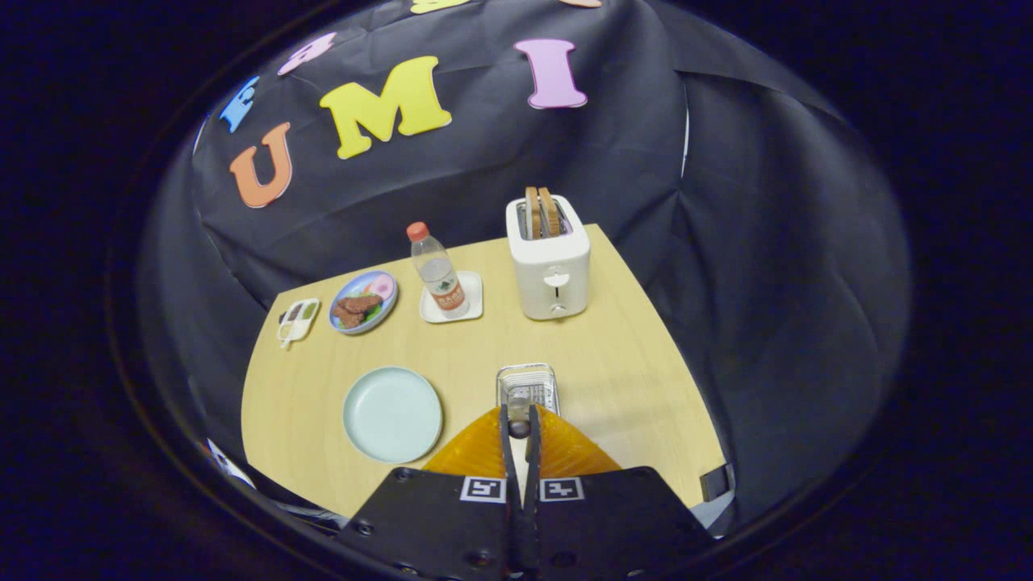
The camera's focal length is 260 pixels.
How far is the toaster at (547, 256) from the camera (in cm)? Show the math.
Physical size ≈ 11.3 cm
Opposite edges: (513, 263), (589, 248)
Apparent size = √((589 − 513)² + (263 − 248)²) = 77 px
Depth = focal length × physical size / apparent size = 260 × 11.3 / 77 = 38.2 cm
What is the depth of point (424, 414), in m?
0.36
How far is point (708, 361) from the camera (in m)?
0.75
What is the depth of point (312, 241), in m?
0.65
